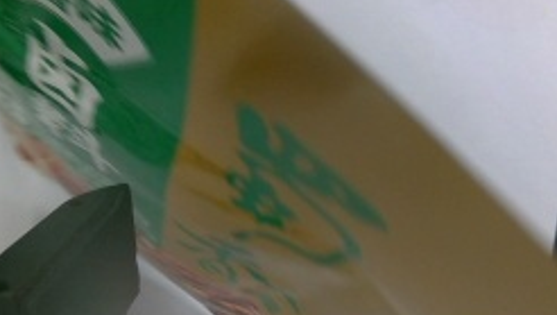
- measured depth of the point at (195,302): 0.258 m
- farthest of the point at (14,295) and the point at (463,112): the point at (463,112)
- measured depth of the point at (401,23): 0.345 m
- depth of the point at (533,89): 0.319 m
